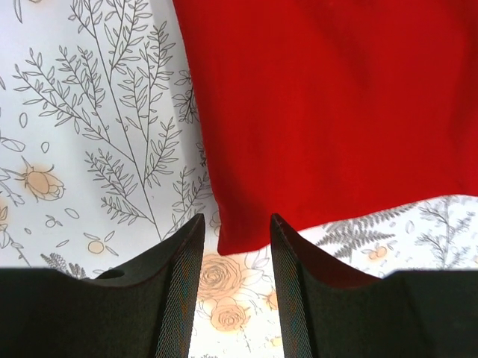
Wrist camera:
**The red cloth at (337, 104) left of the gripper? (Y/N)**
N

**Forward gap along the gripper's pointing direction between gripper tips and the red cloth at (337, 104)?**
Around 2.1 in forward.

